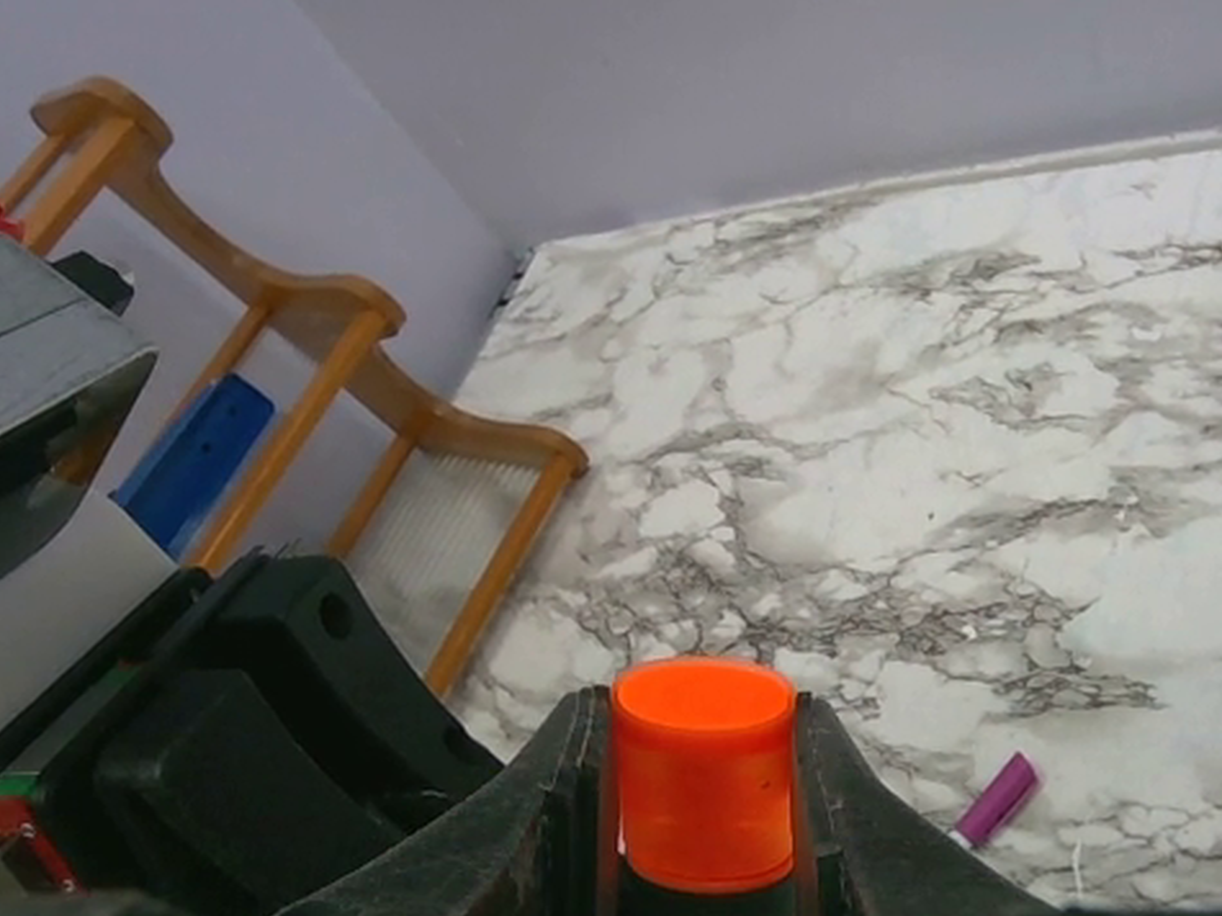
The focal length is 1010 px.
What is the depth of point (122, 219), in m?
0.613
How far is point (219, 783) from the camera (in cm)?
13.4
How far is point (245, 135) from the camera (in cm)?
68.9
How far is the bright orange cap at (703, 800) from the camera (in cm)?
14.8
